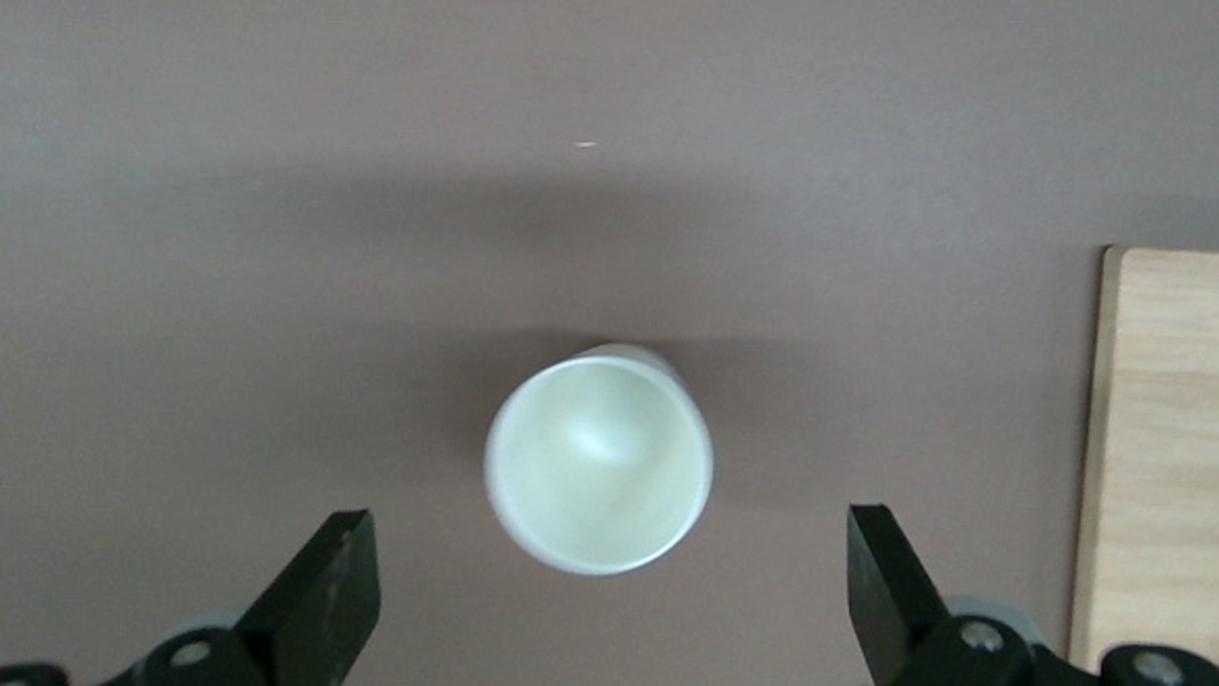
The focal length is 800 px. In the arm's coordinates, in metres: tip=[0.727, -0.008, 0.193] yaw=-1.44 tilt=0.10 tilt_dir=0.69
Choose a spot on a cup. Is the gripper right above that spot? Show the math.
Cup: at (598, 449)
Spot straight below the gripper: (659, 356)
Error right in the picture ≈ -0.028 m
Error up in the picture ≈ -0.042 m
Picture right, in the arm's axes = (cos(yaw), sin(yaw)) = (cos(-1.44), sin(-1.44)) = (0.130, -0.991)
Picture up, in the arm's axes = (-sin(yaw), cos(yaw)) = (0.991, 0.130)
Move = error right × picture right + error up × picture up = -0.028 × (0.130, -0.991) + (-0.042) × (0.991, 0.130) = (-0.045, 0.022) m
Target = tip + move = (0.727, -0.008) + (-0.045, 0.022) = (0.682, 0.014) m
Length of the move = √((-0.045)² + 0.022²) = 0.050 m
Lined up (within 0.02 m)? 0.050 ≥ 0.02, so no
